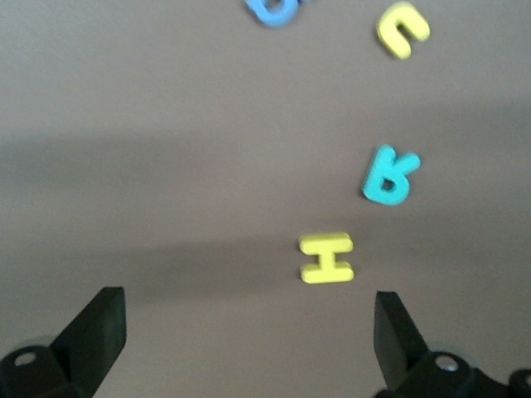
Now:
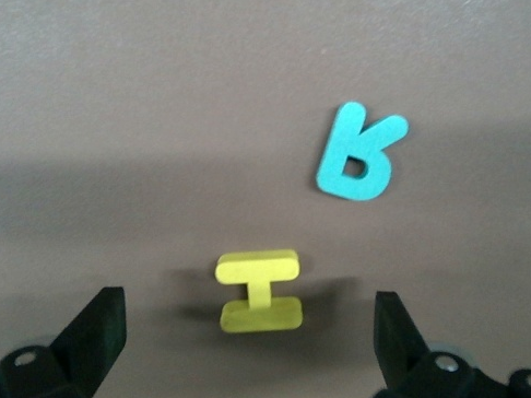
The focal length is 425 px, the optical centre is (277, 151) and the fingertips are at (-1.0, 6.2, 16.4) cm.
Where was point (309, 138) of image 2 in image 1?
[359, 165]
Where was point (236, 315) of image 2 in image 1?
[311, 273]
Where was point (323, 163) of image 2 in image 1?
[367, 181]
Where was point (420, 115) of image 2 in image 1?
[427, 154]
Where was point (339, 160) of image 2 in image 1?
[377, 180]
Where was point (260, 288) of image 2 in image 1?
[327, 257]
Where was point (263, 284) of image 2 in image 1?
[329, 255]
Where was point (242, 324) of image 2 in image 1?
[315, 278]
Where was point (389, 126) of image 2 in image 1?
[409, 161]
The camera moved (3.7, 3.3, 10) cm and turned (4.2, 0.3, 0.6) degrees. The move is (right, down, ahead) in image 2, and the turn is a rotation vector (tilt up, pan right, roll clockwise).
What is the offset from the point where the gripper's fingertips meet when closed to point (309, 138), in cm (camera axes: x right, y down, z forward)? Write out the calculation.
In image 1: (359, 165)
Lens distortion: small
With the camera's turn undone = (359, 165) rotated by (-4.2, -0.3, -0.6) degrees = (357, 195)
Parallax in y = 195 - 138 = 57 px
Pixels from centre = 195 - 151 = 44 px
Depth = (focal length * move down - pixels from centre * move ahead) / parallax = (425 * 3.3 - 44 * 10) / 57 = (1402.5 - 440) / 57 = 962.5 / 57 = 16.9 cm
Right of the camera = (x - centre x) * depth / focal length = (309 - 277) * 16.9 / 425 = 1.3 cm
Down from the camera = (y - centre y) * depth / focal length = (138 - 151) * 16.9 / 425 = -0.5 cm
Offset = (right, down, depth) - fingertips = (1.3, -0.5, 16.9) - (-1.0, 6.2, 16.4) = (2.3, -6.7, 0.5) cm
Would closing now pinch that exact spot? no
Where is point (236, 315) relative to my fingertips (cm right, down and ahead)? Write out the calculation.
In image 1: (311, 273)
Lens distortion: small
With the camera's turn undone = (311, 273) rotated by (-4.2, -0.3, -0.6) degrees = (311, 307)
Parallax in x = 311 - 236 = 75 px
Pixels from centre = 311 - 277 = 34 px
Depth = (focal length * move right - pixels from centre * move ahead) / parallax = (425 * 3.7 - 34 * 10) / 75 = (1572.5 - 340) / 75 = 1232.5 / 75 = 16.4 cm
Right of the camera = (x - centre x) * depth / focal length = (236 - 277) * 16.4 / 425 = -1.6 cm
Down from the camera = (y - centre y) * depth / focal length = (315 - 151) * 16.4 / 425 = 6.3 cm
Offset = (right, down, depth) - fingertips = (-1.6, 6.3, 16.4) - (-1.0, 6.2, 16.4) = (-0.6, 0.1, 0.0) cm
Would closing now pinch that exact spot? yes
